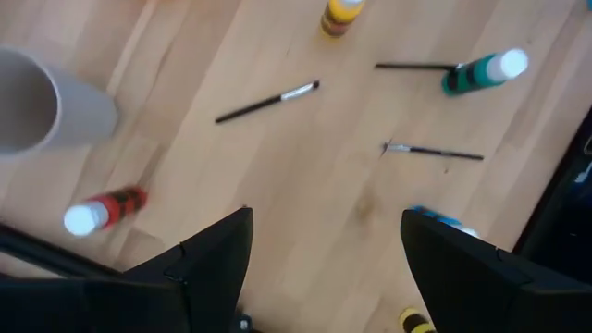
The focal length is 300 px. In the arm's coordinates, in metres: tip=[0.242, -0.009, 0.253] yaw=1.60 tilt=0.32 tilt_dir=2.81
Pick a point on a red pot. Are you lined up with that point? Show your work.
Red pot: pixel (104, 208)
Going straight down, the gripper lands at: (283, 175)
Error right in the picture ≈ -0.173 m
Error up in the picture ≈ -0.025 m
Picture right, in the arm's axes = (cos(yaw), sin(yaw)) = (cos(1.60), sin(1.60)) = (-0.029, 1.000)
Picture up, in the arm's axes = (-sin(yaw), cos(yaw)) = (-1.000, -0.029)
Move = error right × picture right + error up × picture up = -0.173 × (-0.029, 1.000) + (-0.025) × (-1.000, -0.029) = (0.030, -0.172) m
New position = tip + move = (0.242, -0.009) + (0.030, -0.172) = (0.272, -0.181) m
Length of the move = √(0.030² + (-0.172)²) = 0.175 m
Lined up (within 0.02 m)? 0.175 ≥ 0.02, so no
